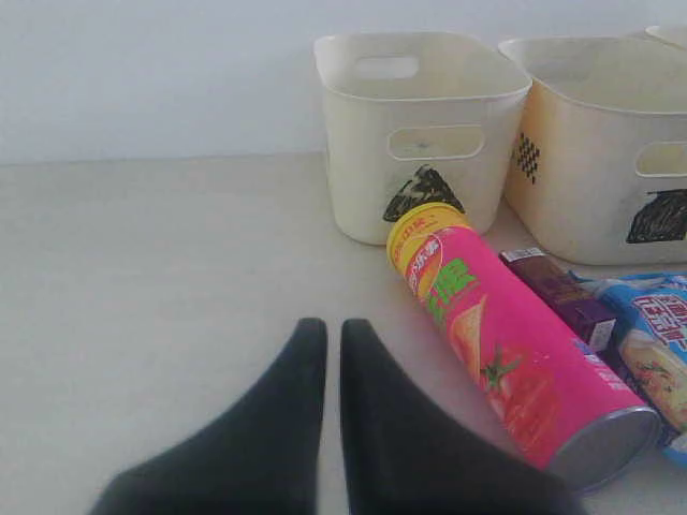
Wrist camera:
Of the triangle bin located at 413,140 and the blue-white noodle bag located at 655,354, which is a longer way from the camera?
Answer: The triangle bin
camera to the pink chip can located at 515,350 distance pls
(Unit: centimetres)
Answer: Approximately 30.3 centimetres
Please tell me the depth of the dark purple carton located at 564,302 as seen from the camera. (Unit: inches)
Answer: Approximately 13.0 inches
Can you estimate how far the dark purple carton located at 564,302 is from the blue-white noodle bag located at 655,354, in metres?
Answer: Approximately 0.055 metres
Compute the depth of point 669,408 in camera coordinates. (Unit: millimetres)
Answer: Approximately 286 millimetres
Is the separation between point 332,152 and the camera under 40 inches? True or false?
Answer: True
